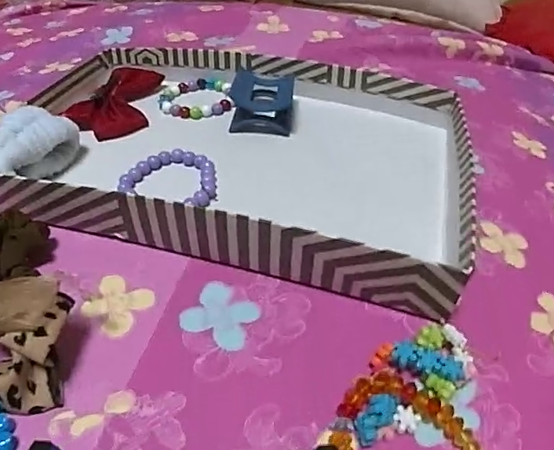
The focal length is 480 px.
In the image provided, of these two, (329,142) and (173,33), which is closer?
(329,142)

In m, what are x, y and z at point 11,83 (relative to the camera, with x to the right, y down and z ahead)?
(-0.295, -0.180, 0.484)

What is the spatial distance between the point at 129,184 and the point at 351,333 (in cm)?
17.0

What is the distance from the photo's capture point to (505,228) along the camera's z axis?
30.0 centimetres

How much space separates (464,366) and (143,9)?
0.720 meters

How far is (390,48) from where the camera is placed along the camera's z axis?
0.518 meters

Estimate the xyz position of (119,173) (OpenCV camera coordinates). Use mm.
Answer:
(-107, -38, 321)

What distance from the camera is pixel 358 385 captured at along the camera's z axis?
7.55 inches

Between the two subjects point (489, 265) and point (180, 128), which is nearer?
point (489, 265)

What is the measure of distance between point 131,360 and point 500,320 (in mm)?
193

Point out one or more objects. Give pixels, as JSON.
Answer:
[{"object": "multicoloured bracelet", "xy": [414, 412]}]

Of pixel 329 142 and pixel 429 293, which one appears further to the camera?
pixel 329 142

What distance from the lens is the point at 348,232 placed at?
281 mm

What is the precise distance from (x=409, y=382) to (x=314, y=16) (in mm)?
565

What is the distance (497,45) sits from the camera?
568 mm

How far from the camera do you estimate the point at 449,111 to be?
381 mm

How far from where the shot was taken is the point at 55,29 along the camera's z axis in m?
0.660

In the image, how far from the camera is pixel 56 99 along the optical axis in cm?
37.7
